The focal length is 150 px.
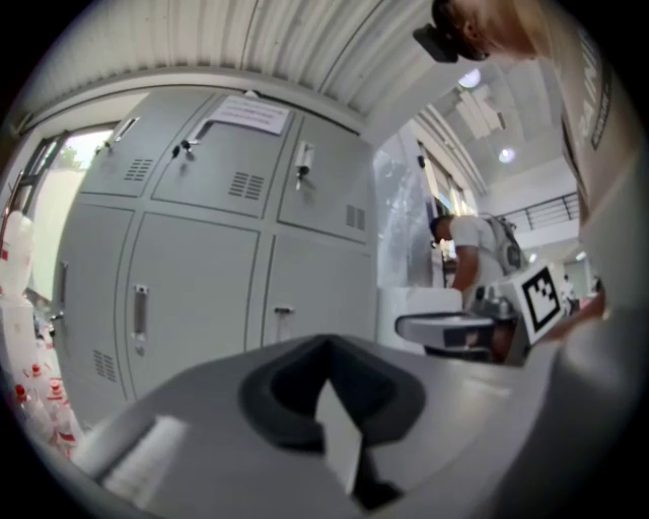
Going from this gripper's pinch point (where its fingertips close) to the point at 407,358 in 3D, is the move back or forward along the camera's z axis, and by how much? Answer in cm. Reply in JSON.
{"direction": "back", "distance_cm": 4.5}

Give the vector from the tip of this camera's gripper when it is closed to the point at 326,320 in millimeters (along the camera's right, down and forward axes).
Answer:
(-8, 84, 219)

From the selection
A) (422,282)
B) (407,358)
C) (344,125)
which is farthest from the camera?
(344,125)

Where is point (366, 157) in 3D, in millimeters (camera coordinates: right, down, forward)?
(153, -388, 507)

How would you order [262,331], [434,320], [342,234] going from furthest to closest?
[342,234] → [262,331] → [434,320]

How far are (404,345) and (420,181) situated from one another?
927mm

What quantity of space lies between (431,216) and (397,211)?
1.361 metres

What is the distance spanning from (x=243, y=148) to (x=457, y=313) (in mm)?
546

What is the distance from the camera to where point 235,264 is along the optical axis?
0.273 metres

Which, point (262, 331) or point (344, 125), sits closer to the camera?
point (262, 331)

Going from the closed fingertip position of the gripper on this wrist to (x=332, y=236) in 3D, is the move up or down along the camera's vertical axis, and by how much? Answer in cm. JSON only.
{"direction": "up", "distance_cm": 11.1}

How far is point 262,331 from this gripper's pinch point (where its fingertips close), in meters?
0.227

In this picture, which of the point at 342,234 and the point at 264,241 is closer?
the point at 264,241

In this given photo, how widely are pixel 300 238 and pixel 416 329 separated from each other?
27.8cm

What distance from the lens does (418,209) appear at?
2.357ft

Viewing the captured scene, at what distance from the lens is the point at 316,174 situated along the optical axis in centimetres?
39.0

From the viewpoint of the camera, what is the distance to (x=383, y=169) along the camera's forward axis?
0.645m

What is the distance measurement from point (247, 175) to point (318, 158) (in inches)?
8.44

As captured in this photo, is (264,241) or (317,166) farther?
(317,166)

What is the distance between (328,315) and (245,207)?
0.300 m

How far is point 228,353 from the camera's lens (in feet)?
0.781

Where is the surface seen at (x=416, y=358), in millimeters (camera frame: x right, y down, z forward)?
(45, 50, 63)

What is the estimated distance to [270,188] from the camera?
32.7 cm

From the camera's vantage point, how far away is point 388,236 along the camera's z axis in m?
0.571

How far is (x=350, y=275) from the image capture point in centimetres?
38.1

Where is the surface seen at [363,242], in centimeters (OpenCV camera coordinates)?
(10.5, -4.7, 42.1)

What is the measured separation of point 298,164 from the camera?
1.201ft
